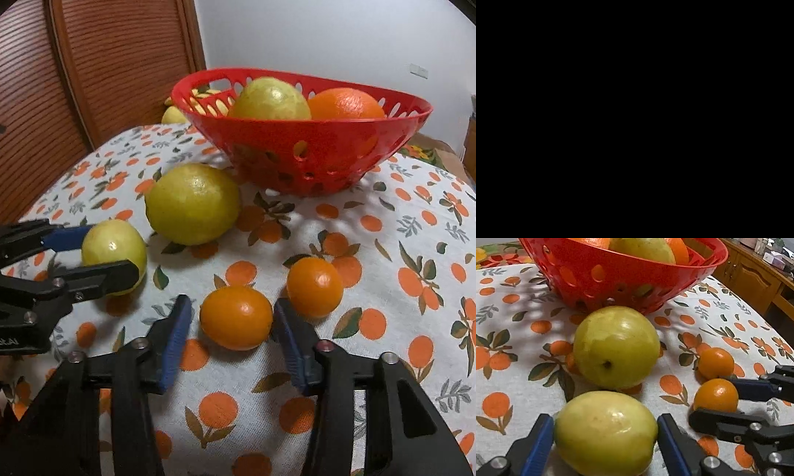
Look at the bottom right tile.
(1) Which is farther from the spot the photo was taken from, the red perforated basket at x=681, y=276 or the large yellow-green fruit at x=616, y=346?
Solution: The red perforated basket
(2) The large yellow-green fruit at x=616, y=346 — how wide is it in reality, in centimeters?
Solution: 5.7cm
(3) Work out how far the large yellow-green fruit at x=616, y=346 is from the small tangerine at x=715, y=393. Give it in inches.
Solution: 3.2in
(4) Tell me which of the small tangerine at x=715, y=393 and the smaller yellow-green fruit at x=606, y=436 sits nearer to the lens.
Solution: The smaller yellow-green fruit
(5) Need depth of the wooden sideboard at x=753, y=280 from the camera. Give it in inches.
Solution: 45.7in
